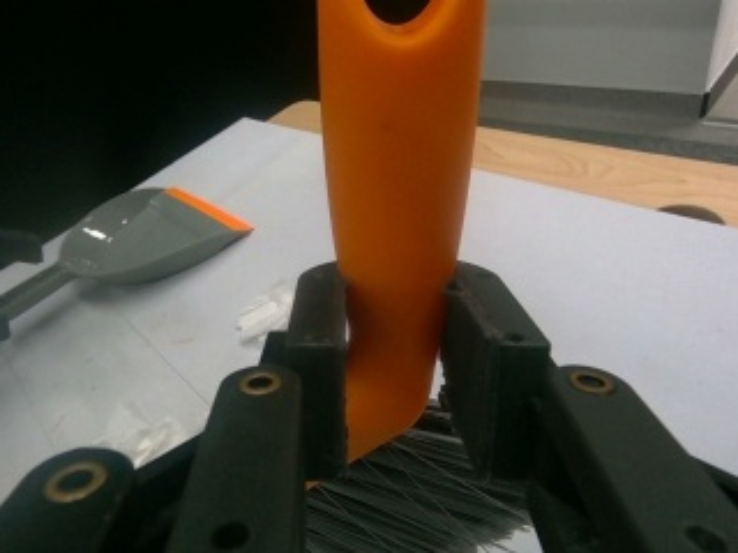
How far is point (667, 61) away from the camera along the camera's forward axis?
149.5 cm

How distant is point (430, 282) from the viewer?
0.092 m

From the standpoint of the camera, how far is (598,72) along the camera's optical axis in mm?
1644

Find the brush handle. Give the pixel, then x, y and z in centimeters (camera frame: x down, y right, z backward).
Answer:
[397,194], at (-1.3, 0.5, -8.3)

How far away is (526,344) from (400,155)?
0.035 meters

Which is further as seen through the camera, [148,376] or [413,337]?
[148,376]

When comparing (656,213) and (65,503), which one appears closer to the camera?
(65,503)

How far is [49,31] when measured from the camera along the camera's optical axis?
2.300 feet

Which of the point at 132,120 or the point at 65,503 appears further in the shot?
the point at 132,120

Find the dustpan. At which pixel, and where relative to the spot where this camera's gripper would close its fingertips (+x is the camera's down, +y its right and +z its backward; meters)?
(139, 238), offset (-0.046, -0.245, -0.403)

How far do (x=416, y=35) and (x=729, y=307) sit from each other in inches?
11.60

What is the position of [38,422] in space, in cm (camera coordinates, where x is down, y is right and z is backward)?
(10.7, -24.3, -35.6)

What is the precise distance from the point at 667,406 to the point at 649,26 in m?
1.589

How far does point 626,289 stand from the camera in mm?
315

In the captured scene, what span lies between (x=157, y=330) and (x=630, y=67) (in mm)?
1673

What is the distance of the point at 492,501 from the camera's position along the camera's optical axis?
24.0cm

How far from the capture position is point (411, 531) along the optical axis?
240 millimetres

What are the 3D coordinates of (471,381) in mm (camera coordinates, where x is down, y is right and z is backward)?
(17, 17, -83)

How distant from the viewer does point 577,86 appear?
1732 millimetres
